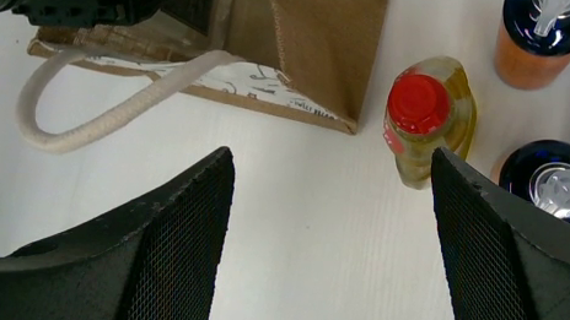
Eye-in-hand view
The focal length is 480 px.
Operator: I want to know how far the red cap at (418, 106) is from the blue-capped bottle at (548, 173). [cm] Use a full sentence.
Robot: The actual distance between the red cap at (418, 106) and the blue-capped bottle at (548, 173) is close to 7 centimetres.
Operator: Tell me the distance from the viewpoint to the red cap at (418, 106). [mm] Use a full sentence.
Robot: The red cap at (418, 106) has a depth from the camera of 225 millimetres.
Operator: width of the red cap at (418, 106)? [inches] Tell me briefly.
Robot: The red cap at (418, 106) measures 1 inch across.
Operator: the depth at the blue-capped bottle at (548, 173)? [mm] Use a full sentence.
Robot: In camera coordinates, the blue-capped bottle at (548, 173) has a depth of 233 millimetres.
